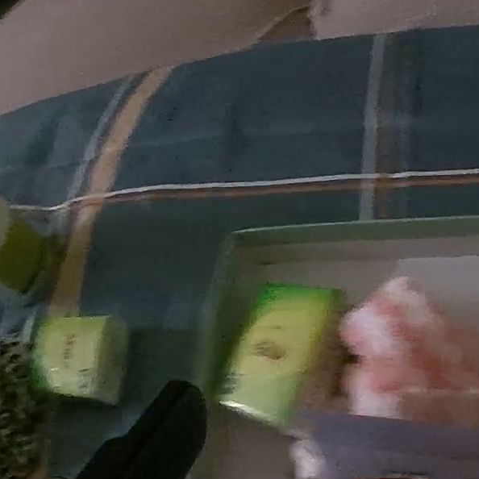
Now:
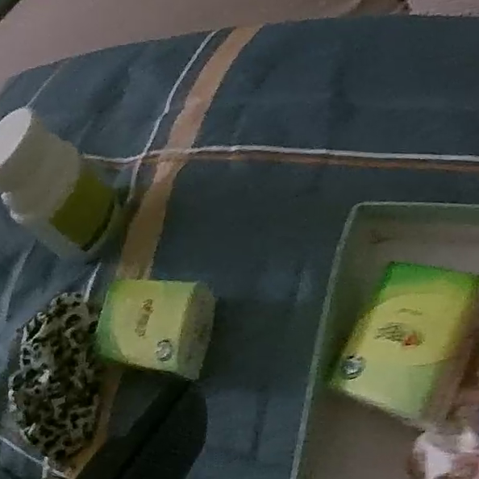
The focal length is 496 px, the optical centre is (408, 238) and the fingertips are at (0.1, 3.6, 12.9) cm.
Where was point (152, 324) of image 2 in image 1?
[73, 356]
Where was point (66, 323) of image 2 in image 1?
[8, 361]
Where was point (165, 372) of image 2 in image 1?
[87, 398]
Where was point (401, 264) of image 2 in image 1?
[274, 284]
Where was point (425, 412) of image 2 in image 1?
[291, 420]
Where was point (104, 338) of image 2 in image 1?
[38, 372]
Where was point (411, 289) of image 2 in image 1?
[277, 307]
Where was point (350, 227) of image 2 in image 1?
[229, 255]
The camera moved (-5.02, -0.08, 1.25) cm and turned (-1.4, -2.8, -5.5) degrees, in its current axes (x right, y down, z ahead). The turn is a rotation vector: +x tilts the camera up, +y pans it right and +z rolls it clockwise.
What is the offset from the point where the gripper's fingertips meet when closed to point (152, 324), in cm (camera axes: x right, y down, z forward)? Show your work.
Match in image 1: (73, 356)
Lens distortion: too large to triangulate
Depth by eye ≈ 21.5 cm
Right of the camera ≈ -12.4 cm
Down from the camera ≈ 4.2 cm
From the fingertips = (right, down, depth) − fingertips = (-12.4, 4.2, 21.5) − (0.1, 3.6, 12.9) = (-12.5, 0.6, 8.6) cm
Between the fingers? no
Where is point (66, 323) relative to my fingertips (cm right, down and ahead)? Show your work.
Match in image 1: (8, 361)
Lens distortion: too large to triangulate
Depth by eye ≈ 22.2 cm
Right of the camera ≈ -18.8 cm
Down from the camera ≈ 4.7 cm
From the fingertips = (right, down, depth) − fingertips = (-18.8, 4.7, 22.2) − (0.1, 3.6, 12.9) = (-18.9, 1.1, 9.3) cm
Between the fingers? no
